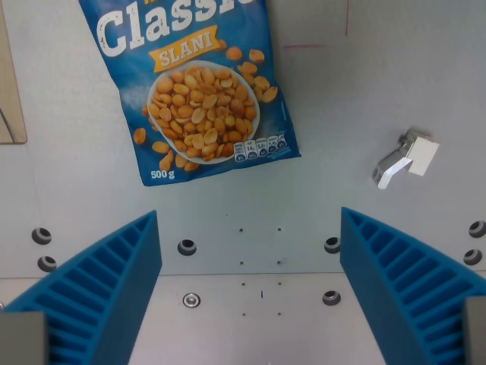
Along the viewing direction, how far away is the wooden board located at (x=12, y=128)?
39.3 centimeters

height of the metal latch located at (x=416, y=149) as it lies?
1.9 centimeters

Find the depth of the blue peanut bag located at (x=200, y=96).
34.8 centimeters

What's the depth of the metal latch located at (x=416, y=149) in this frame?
37.7 centimeters

